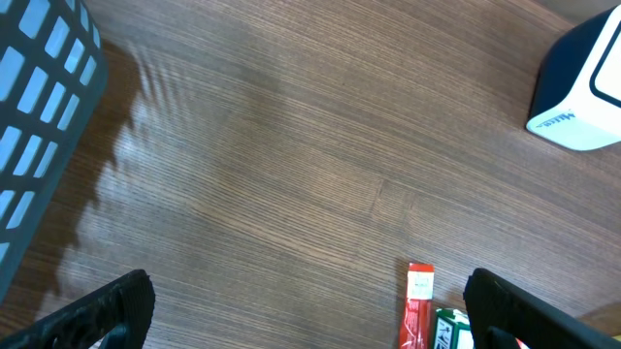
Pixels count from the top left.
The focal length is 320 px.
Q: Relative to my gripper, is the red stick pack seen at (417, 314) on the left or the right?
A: right
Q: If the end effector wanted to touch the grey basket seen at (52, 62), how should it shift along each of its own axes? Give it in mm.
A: 157mm left / 50mm up / 129mm forward
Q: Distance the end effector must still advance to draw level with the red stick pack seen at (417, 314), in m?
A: ~0.140m
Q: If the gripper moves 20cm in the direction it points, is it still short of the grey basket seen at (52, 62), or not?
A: no
